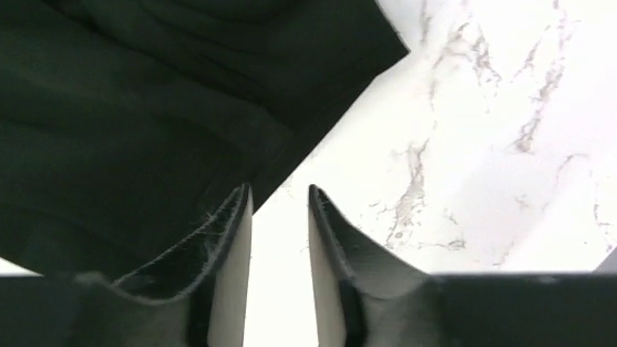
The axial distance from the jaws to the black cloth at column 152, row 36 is 7.0 cm.
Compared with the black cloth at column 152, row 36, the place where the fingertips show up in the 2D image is lower.
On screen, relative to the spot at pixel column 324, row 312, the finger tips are higher.
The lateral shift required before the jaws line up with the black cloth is 5.4 cm left.
